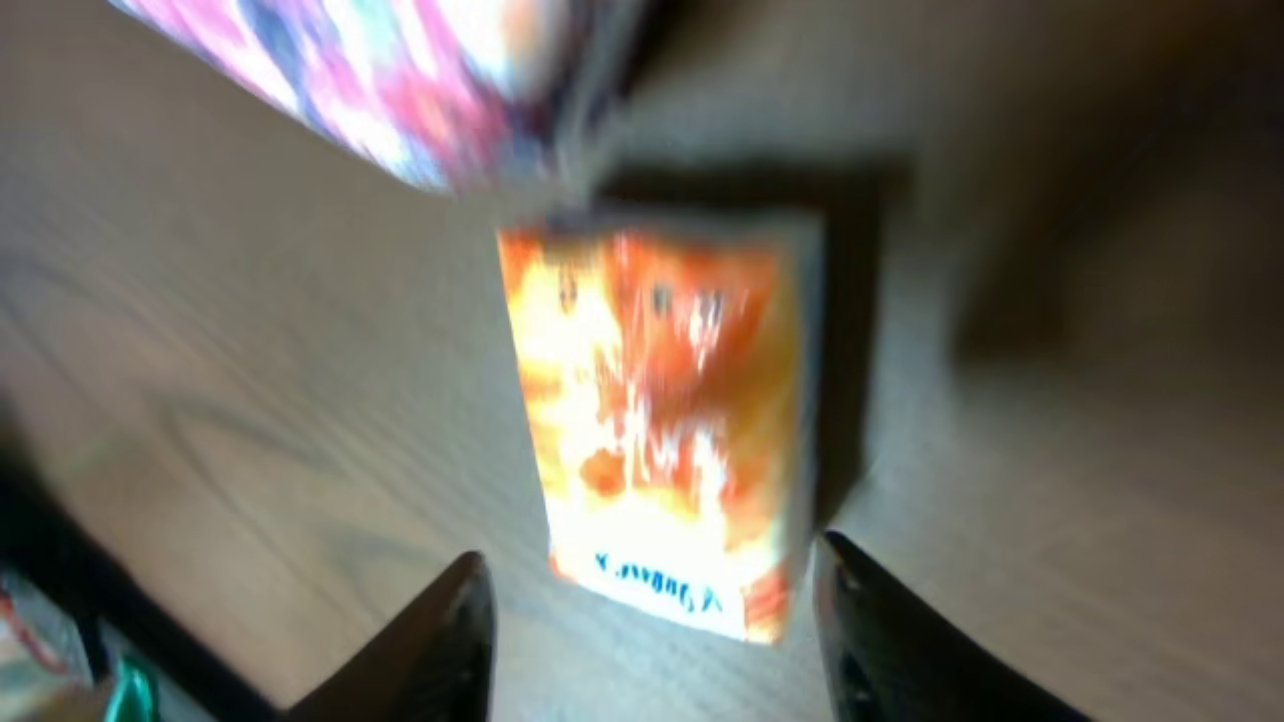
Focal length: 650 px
<question>Before the grasp: does the bar wrapper at (667, 303) fit within a 11cm grip aperture?</question>
<answer>yes</answer>
